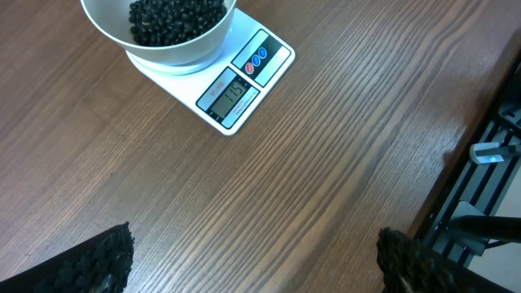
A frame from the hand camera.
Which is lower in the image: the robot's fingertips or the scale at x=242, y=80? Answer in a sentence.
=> In the image, the robot's fingertips appear lower than the scale at x=242, y=80.
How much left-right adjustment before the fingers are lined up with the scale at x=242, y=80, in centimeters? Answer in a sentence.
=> The lateral move that lines the hand up with the scale at x=242, y=80 is 2.4 centimeters to the left.
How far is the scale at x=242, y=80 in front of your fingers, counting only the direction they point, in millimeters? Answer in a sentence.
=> The axial distance from the jaws to the scale at x=242, y=80 is 275 millimeters.
